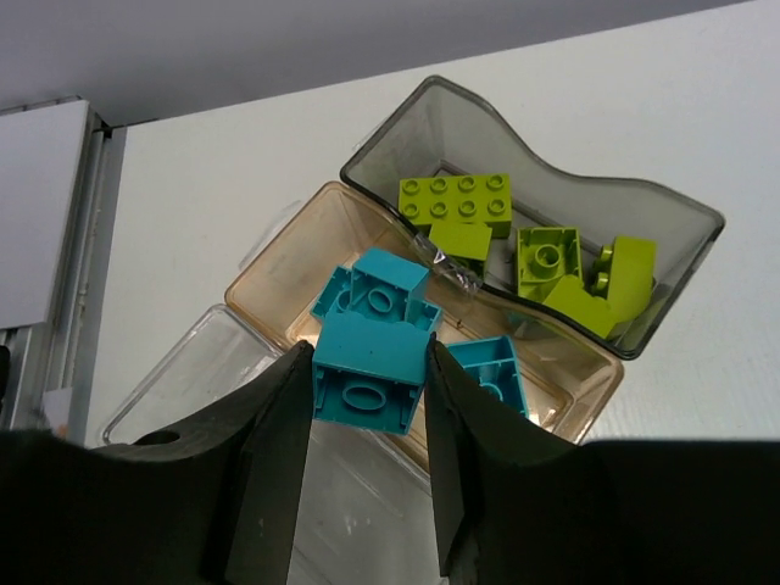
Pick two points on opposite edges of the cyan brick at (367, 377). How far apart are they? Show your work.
Physical size ≈ 3.2 cm
Edges: (358, 425), (378, 320)
Apparent size = √((378 - 358)² + (425 - 320)²) = 107 px
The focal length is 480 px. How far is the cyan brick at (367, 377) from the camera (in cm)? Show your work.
Depth = focal length × physical size / apparent size = 480 × 3.2 / 107 = 14.4 cm
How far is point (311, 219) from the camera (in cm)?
23.9
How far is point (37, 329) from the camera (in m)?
0.308
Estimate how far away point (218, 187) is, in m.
0.330
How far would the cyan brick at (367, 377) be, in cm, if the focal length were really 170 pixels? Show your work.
Depth = focal length × physical size / apparent size = 170 × 3.2 / 107 = 5.1 cm
